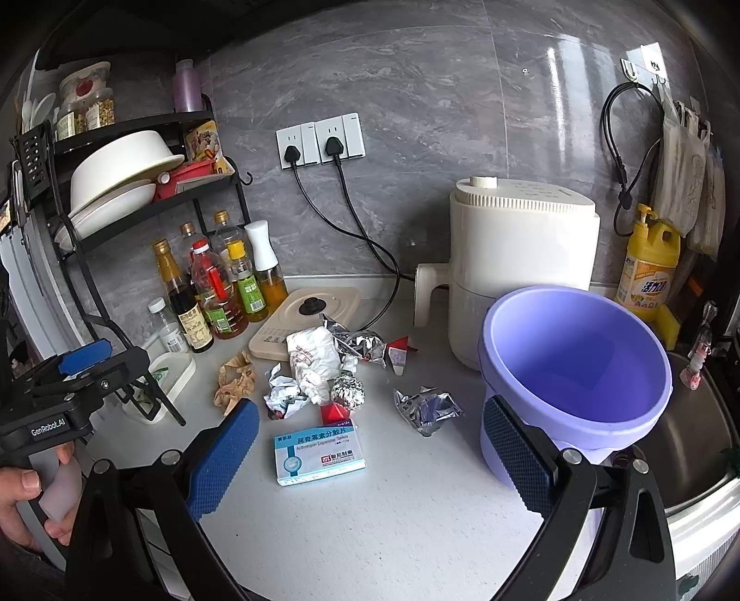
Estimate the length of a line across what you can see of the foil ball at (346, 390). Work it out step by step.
Physical size ≈ 4.7 cm
Edges: (334, 383), (364, 400)
Size in the image = √((364 - 334)² + (400 - 383)²) = 34 px
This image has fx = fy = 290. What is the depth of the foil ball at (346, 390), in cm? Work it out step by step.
Depth = focal length · physical size / size in the image = 290 · 4.7 / 34 = 40.1 cm
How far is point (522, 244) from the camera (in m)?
0.271
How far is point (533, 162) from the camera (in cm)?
39.0
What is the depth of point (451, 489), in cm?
26.2
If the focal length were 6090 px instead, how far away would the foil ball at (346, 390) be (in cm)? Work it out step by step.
Depth = focal length · physical size / size in the image = 6090 · 4.7 / 34 = 841.9 cm
